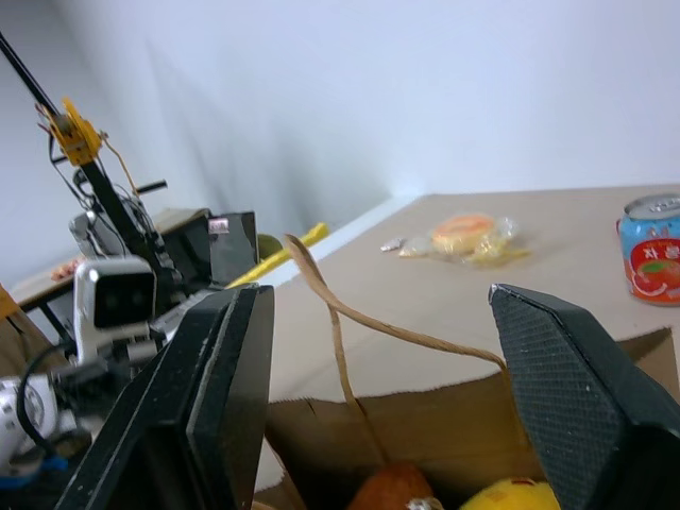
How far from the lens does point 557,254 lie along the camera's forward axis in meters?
0.485

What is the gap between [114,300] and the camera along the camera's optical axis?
283 mm

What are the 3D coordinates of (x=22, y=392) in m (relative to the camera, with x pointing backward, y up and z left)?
(-0.310, -0.104, 0.235)

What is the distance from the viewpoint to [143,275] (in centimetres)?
29.3

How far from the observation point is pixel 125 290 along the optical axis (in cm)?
28.7

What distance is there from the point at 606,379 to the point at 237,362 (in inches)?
2.22

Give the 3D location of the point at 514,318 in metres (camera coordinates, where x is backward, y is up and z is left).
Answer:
(-0.092, -0.014, -0.039)

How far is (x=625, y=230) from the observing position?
36.3cm

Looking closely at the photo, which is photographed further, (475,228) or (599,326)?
(475,228)

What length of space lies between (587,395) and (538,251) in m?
0.490

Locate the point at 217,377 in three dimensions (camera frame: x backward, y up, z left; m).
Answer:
(-0.063, -0.018, 0.018)

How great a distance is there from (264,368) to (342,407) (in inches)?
6.02

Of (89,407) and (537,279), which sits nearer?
(89,407)

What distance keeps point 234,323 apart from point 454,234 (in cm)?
55.2

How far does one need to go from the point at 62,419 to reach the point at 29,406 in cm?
2.8

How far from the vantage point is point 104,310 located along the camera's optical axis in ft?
0.917

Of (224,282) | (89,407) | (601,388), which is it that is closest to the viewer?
(601,388)

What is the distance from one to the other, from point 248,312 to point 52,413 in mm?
319

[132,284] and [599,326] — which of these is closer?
[599,326]

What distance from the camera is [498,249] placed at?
1.778 ft

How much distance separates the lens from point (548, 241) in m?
0.517

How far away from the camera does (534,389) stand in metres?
0.082

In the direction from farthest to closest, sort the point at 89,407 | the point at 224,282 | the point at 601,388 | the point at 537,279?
the point at 224,282, the point at 537,279, the point at 89,407, the point at 601,388
